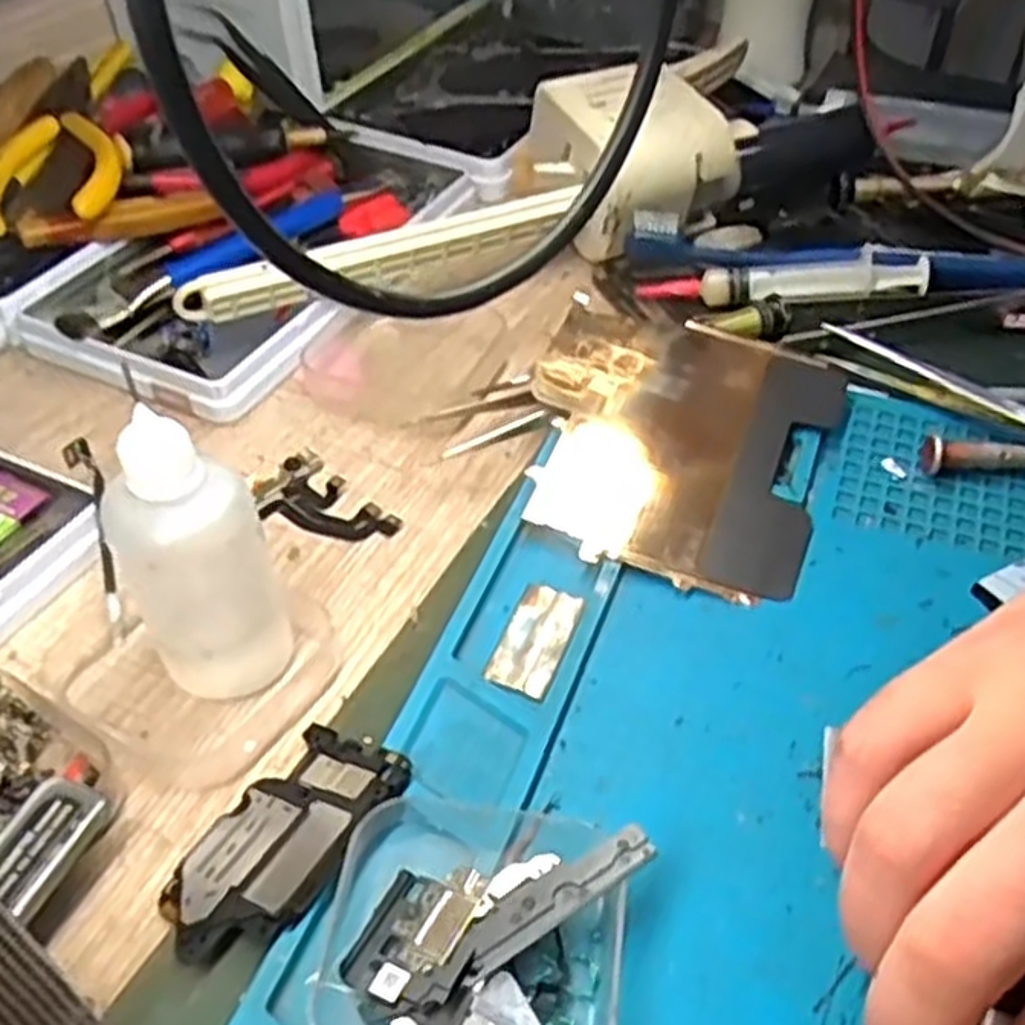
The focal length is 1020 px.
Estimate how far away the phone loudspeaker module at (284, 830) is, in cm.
24.5
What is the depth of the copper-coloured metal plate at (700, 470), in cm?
33.7
